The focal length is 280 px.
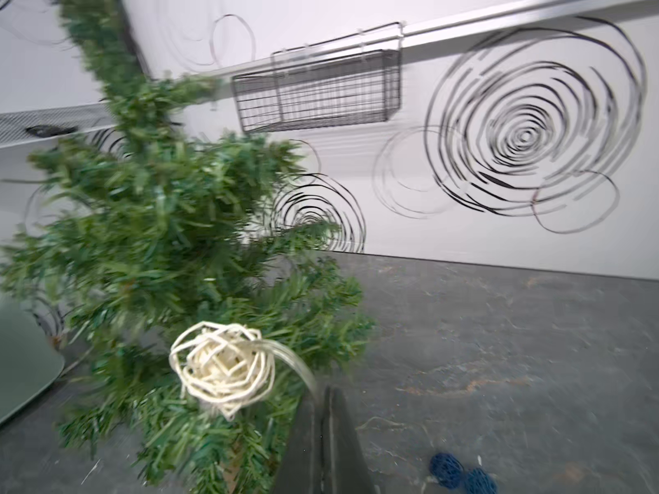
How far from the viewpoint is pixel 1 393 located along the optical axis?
15.15 inches

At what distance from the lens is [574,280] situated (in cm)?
53.3

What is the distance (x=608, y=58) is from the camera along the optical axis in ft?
1.434

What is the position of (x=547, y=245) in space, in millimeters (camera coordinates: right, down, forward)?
(443, -3, 580)

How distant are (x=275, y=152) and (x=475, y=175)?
0.540 meters

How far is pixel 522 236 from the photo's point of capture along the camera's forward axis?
0.589m

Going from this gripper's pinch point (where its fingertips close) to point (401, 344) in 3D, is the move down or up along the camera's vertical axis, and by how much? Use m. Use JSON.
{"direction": "down", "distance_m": 0.097}

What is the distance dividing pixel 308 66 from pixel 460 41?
0.276 metres

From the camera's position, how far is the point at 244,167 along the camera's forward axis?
0.498 feet

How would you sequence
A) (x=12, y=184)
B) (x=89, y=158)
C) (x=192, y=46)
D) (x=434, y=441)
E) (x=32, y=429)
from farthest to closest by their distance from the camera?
(x=192, y=46)
(x=12, y=184)
(x=32, y=429)
(x=434, y=441)
(x=89, y=158)

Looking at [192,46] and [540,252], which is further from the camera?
[192,46]

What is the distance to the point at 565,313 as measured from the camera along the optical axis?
0.469 m

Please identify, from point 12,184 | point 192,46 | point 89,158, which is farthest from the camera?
point 192,46

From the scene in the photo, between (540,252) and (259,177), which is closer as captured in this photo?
(259,177)

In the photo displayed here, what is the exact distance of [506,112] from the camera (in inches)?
20.16

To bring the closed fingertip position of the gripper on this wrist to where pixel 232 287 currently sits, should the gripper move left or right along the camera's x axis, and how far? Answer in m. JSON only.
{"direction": "left", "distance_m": 0.065}

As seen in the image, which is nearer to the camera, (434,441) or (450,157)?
(434,441)

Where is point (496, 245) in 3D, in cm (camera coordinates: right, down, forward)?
(36.3, -0.4, 61.5)

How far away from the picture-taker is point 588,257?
0.560 metres

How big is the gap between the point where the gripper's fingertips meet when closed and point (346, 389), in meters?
0.333

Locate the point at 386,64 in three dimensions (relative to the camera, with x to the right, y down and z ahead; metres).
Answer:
(0.106, -0.319, 0.521)

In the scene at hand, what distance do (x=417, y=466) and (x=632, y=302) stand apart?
45.6 centimetres

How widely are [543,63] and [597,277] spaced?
373mm

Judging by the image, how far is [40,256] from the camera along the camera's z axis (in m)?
0.141

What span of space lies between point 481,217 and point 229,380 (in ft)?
2.090

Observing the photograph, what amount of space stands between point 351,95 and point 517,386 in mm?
548

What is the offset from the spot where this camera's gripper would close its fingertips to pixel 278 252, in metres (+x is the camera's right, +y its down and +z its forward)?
(-0.037, -0.047, 0.119)
